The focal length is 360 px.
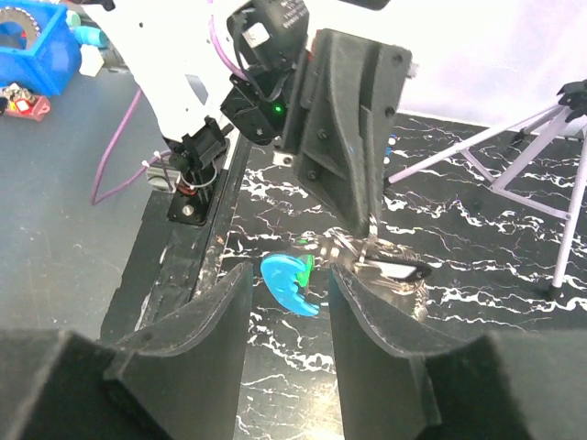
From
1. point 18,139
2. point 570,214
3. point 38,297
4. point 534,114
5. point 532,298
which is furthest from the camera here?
point 18,139

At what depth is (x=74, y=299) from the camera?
565 mm

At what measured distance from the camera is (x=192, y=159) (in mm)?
567

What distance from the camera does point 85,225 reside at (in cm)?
62.4

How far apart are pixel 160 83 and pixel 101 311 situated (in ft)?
1.166

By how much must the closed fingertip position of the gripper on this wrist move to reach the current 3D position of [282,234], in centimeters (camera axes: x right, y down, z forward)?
(-2.0, -0.1, 48.7)

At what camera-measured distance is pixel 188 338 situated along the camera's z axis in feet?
0.239

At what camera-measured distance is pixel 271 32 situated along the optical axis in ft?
0.910

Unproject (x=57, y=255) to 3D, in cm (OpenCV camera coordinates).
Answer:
(-39.6, 5.3, 59.7)

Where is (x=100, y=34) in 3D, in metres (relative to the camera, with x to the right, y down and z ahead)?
(-0.433, -0.424, 0.795)

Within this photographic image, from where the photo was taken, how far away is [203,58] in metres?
0.357

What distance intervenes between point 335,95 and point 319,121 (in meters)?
0.024

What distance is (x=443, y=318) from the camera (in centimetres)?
58.1

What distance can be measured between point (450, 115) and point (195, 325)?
0.879 meters

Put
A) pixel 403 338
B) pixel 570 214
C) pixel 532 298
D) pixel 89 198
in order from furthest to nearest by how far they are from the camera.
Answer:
pixel 89 198
pixel 532 298
pixel 570 214
pixel 403 338

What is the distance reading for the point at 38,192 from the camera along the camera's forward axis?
650 mm

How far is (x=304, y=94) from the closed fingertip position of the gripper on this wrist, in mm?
140

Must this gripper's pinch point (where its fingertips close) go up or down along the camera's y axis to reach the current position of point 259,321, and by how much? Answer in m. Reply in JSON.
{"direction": "down", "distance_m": 0.133}

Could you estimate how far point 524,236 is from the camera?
0.660m

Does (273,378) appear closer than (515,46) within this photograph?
Yes

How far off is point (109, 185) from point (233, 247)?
10.50 inches

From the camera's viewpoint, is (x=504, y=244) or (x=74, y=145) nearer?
(x=504, y=244)

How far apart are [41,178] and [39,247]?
0.477 feet

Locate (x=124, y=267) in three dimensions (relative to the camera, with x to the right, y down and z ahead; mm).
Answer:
(-281, 72, 593)

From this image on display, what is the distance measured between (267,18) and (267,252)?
404mm

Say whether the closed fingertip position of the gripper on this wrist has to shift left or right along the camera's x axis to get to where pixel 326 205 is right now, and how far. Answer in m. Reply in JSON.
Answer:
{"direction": "right", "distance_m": 0.022}

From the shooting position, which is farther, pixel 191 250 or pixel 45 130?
pixel 45 130
